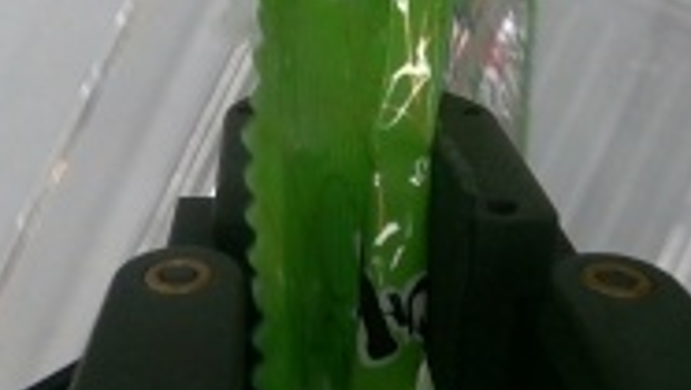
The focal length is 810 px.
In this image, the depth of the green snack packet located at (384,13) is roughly 3.7 inches.
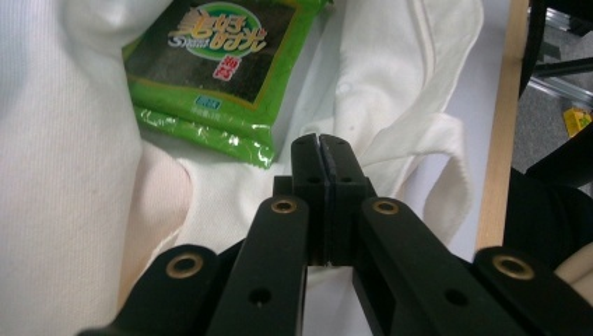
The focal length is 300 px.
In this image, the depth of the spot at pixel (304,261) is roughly 2.4 inches.
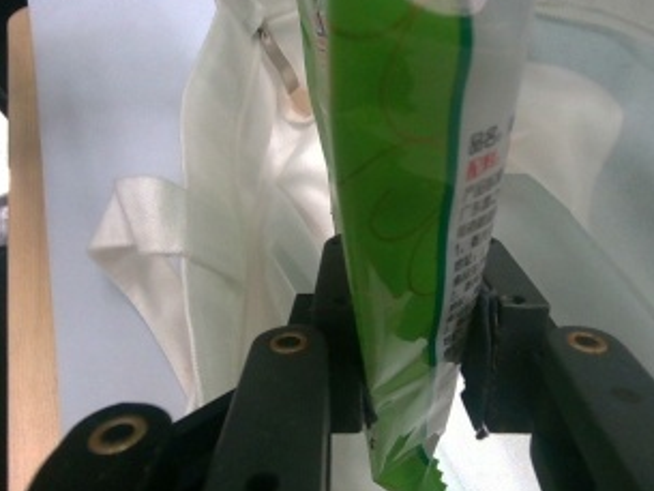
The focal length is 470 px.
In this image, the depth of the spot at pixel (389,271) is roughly 2.5 inches.
